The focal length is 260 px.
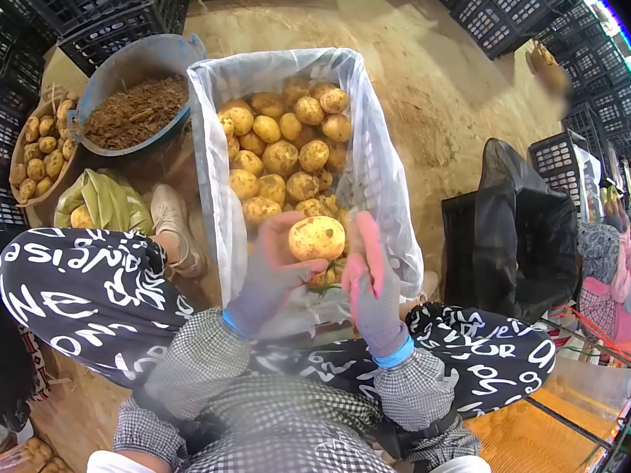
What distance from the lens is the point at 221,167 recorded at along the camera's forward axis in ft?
1.488

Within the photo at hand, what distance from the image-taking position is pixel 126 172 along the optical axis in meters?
0.615

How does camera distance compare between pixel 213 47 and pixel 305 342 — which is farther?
pixel 213 47

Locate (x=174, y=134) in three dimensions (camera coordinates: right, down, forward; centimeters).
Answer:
(-39.9, -30.4, 64.1)

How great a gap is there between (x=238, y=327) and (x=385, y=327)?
0.591 ft

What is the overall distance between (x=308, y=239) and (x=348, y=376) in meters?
0.227

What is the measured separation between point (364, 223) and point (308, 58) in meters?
0.364

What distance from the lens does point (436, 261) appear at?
0.768 metres

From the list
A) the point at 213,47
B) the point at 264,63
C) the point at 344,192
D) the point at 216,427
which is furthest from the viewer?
the point at 213,47

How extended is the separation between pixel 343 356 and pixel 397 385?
132 millimetres

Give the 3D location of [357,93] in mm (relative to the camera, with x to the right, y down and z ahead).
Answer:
(93, -293, 477)

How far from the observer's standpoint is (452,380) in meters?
0.315

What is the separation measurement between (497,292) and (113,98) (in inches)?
46.29

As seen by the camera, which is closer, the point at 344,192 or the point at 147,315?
the point at 147,315

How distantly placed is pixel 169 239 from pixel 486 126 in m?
1.245

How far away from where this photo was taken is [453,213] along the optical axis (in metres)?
0.744

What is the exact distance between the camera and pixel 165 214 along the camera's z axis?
0.554 metres

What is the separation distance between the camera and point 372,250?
0.297 metres

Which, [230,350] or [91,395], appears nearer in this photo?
[230,350]

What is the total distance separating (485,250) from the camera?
53.3 cm

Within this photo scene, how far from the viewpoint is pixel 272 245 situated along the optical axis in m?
0.329

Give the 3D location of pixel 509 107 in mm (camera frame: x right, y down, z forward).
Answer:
(1068, -694, 994)

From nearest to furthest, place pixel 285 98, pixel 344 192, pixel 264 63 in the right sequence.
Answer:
pixel 264 63
pixel 285 98
pixel 344 192
